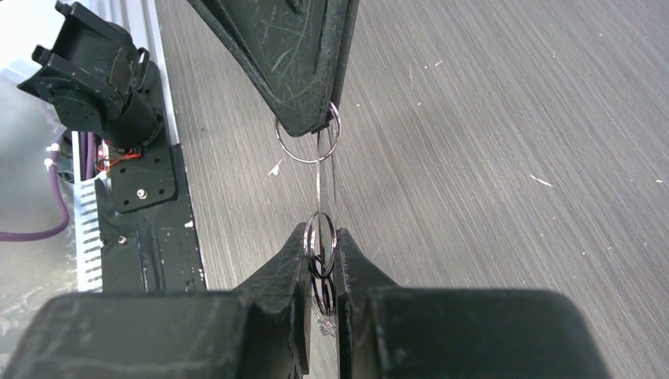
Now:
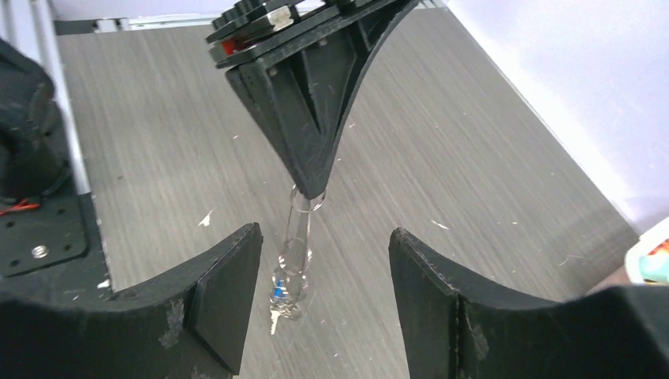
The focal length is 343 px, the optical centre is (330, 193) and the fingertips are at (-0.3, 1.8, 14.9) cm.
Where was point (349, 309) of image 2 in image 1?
[414, 267]
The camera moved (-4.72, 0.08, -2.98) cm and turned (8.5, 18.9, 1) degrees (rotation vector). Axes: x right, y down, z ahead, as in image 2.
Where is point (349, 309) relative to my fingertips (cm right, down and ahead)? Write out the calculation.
In image 1: (414, 267)
Lens distortion: small
Without the rotation = (414, 267) rotated by (-8.5, -18.9, -1) degrees = (302, 320)
Disparity in x = 302 - 349 = -47 px
Pixels from centre = 302 - 330 = -28 px
Depth = (focal length × move right - pixels from centre × move ahead) / disparity = (343 × (-4.72) - (-28) × (-2.98)) / (-47) = (-1618.96 - 83.44) / (-47) = -1702.4 / (-47) = 36.2 cm
Right of the camera = (x - centre x) × depth / focal length = (349 - 330) × 36.2 / 343 = 2.0 cm
Down from the camera = (y - centre y) × depth / focal length = (309 - 193) × 36.2 / 343 = 12.2 cm
From the fingertips = (right, down, depth) - fingertips = (2.0, 12.2, 36.2) - (-0.3, 1.8, 14.9) = (2.3, 10.4, 21.3) cm
If I closed now, would that point be between the fingertips? no
